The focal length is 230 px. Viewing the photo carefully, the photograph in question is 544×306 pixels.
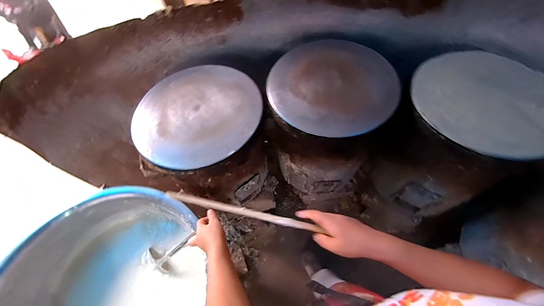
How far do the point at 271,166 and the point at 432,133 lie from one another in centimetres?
99.0

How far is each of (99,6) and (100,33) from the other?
74.78 inches

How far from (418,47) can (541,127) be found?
1.511 ft

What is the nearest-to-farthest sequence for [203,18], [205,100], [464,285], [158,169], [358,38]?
[464,285], [158,169], [205,100], [203,18], [358,38]

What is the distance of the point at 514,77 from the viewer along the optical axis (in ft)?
2.11

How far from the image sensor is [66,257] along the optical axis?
654mm

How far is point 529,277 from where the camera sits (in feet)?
2.13

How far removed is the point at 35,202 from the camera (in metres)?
1.71

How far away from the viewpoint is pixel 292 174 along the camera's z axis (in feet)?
3.14

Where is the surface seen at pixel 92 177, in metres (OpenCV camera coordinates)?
(-0.737, 0.100, 0.947)

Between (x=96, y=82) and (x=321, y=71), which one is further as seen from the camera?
(x=96, y=82)

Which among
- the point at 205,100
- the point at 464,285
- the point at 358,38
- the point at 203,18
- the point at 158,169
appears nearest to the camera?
the point at 464,285

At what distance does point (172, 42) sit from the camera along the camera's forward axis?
0.84m

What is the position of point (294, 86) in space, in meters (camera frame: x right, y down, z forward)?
(0.069, -0.201, 0.696)

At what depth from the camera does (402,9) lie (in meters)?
0.77

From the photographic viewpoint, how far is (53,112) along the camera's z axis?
76.7 cm

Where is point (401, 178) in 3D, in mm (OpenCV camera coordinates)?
(470, 92, 840)

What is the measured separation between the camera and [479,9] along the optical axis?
70.5cm

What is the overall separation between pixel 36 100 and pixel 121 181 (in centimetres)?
45.7

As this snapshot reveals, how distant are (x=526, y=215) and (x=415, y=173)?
11.45 inches

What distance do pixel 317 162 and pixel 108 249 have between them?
71.5 centimetres

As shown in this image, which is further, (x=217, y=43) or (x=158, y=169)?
(x=217, y=43)

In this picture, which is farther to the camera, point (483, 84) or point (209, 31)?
point (209, 31)
